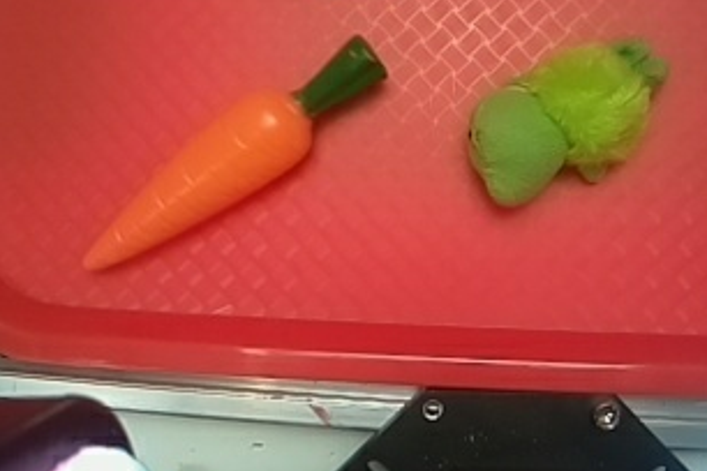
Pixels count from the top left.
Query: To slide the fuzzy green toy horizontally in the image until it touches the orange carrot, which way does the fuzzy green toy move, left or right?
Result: left
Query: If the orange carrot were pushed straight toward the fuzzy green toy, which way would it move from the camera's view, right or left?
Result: right
